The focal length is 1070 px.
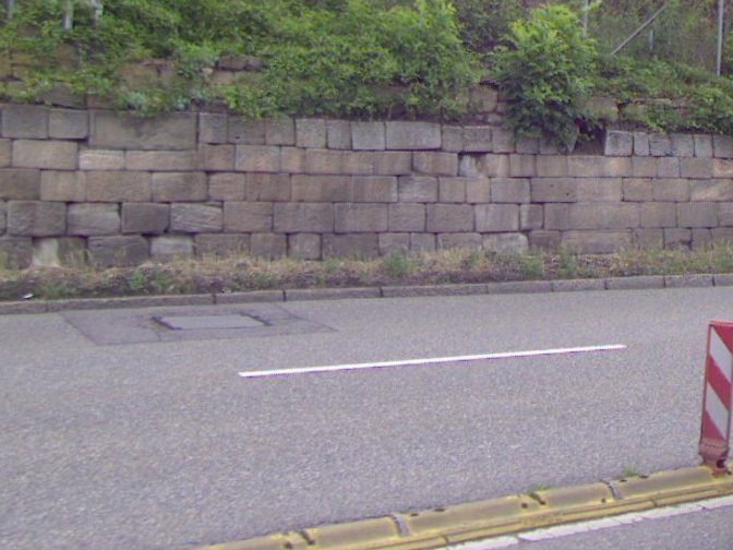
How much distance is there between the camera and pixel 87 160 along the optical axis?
10.5m

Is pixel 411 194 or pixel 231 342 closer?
pixel 231 342

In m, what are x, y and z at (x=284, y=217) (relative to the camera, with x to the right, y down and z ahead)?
(-0.83, -0.58, 11.30)

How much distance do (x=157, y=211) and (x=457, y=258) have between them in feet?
10.4

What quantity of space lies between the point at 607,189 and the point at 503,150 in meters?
1.49

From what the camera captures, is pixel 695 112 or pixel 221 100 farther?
pixel 695 112

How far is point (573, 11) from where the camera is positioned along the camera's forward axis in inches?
548

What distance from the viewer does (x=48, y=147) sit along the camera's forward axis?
10386 mm

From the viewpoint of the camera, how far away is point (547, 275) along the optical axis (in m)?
11.7

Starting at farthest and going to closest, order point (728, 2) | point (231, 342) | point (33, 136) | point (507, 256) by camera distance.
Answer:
point (728, 2)
point (507, 256)
point (33, 136)
point (231, 342)

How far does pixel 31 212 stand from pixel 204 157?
1.66 m

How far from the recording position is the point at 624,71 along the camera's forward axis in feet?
43.9

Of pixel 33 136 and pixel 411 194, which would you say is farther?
pixel 411 194

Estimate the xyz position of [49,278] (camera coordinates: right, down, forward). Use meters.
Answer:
(-2.74, 0.01, 9.95)

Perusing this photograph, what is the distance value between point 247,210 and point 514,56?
3717 mm

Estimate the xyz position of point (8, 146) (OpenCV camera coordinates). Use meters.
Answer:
(-3.24, -1.15, 10.26)

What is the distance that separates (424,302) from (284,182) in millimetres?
2255

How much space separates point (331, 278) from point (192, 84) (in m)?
2.32

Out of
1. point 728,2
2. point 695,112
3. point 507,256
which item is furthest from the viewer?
point 728,2

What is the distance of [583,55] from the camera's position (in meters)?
12.6

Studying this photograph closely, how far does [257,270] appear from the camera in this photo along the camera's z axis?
10.7m

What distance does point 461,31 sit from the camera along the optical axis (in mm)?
13136

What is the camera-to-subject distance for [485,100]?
1243 centimetres
